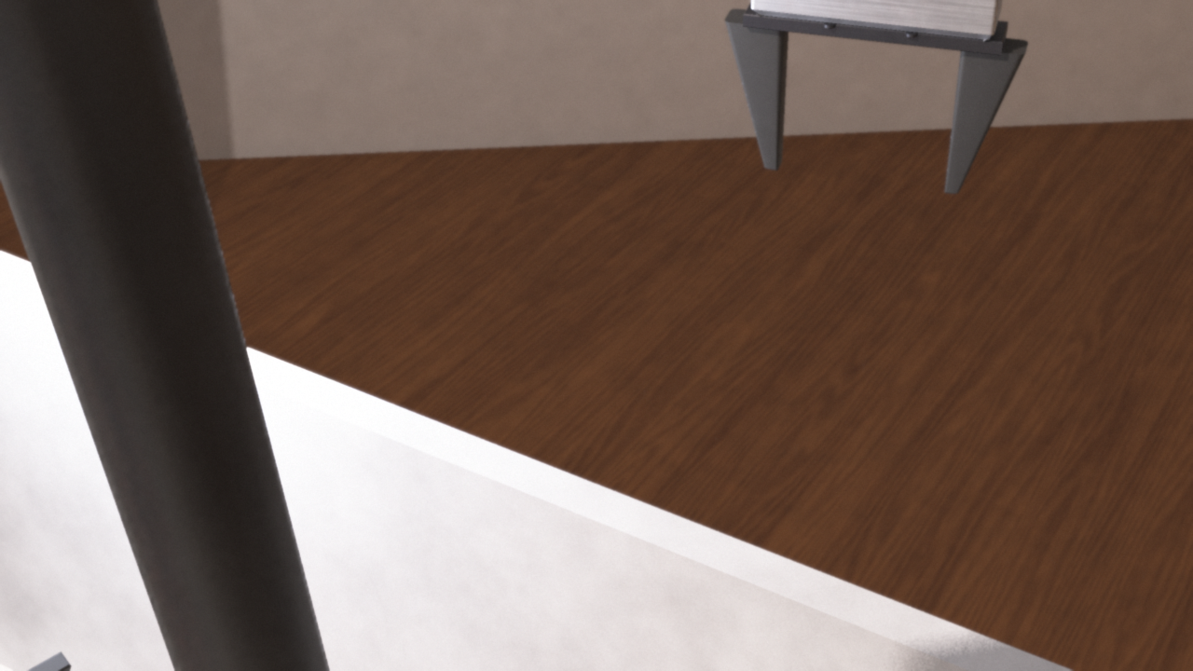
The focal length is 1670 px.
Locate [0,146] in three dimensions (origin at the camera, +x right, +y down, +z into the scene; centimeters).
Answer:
(-12.1, -3.8, 33.8)

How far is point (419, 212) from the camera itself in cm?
328.9

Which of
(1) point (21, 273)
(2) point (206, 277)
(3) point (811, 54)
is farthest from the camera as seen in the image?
(3) point (811, 54)

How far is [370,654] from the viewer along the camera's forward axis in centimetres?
76.7

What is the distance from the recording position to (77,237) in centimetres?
34.8

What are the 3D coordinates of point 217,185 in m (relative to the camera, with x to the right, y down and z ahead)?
(-0.761, -0.300, 3.350)

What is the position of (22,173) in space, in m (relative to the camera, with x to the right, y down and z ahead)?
(-0.117, -0.033, 0.341)

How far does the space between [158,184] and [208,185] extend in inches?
121.61

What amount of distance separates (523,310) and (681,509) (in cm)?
61.2

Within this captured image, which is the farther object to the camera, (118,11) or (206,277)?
(206,277)

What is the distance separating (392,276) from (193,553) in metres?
2.687

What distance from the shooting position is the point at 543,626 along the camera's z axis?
2.278 ft

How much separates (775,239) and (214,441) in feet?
9.492

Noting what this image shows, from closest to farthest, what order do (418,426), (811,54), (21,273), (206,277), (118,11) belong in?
1. (118,11)
2. (206,277)
3. (418,426)
4. (21,273)
5. (811,54)

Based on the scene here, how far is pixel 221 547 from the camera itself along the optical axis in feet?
1.357

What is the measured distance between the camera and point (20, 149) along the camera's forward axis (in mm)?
336

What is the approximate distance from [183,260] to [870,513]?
2.258 m

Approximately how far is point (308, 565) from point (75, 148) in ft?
1.475

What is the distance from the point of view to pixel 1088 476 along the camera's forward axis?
8.666 ft

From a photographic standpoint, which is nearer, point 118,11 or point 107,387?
point 118,11

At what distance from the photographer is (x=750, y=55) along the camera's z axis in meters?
0.716

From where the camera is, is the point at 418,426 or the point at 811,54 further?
the point at 811,54

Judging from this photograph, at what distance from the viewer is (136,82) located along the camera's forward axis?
334 mm
